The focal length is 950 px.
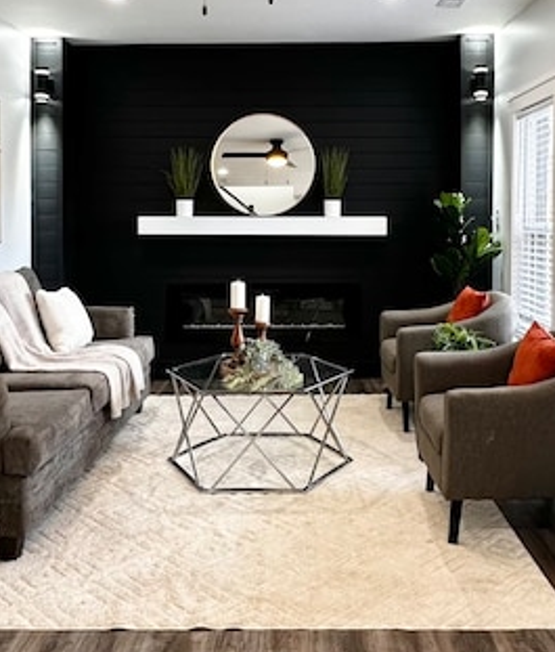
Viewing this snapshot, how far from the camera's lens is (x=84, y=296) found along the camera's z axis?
25.1 feet

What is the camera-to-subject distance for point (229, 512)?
4.07 m

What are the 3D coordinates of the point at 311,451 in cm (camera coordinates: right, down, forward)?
(19, 69, 520)

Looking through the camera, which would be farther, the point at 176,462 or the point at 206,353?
the point at 206,353

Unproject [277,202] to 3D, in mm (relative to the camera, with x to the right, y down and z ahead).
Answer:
(5, -969, 7506)

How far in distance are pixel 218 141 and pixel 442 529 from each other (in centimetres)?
443

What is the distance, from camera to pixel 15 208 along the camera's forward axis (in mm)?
6712

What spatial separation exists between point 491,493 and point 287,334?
403cm

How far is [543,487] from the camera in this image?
12.0 ft

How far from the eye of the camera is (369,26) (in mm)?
6580

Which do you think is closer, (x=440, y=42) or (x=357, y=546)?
(x=357, y=546)

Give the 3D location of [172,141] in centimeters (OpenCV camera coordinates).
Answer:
(-82, -144, 751)

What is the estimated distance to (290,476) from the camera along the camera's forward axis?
4.64 metres

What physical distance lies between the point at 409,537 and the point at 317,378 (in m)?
1.34

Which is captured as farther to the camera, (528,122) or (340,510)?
(528,122)

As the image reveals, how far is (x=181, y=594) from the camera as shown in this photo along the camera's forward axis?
3215mm

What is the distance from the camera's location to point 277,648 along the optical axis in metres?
2.82

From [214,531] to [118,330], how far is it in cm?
279

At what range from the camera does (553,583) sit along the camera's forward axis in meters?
3.32

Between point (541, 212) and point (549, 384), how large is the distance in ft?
8.75

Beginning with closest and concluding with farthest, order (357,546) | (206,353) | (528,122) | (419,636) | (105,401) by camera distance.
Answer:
1. (419,636)
2. (357,546)
3. (105,401)
4. (528,122)
5. (206,353)

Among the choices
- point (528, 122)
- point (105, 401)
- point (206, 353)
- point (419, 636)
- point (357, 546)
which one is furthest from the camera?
point (206, 353)

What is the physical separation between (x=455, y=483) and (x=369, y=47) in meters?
4.62
